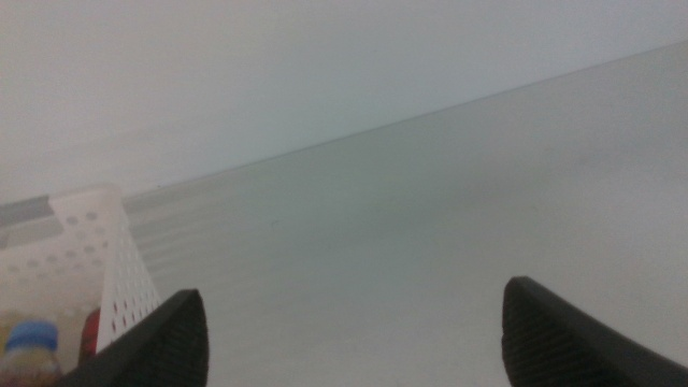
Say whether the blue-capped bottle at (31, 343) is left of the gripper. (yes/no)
Yes.
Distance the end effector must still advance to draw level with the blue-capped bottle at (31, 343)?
7.2 in.
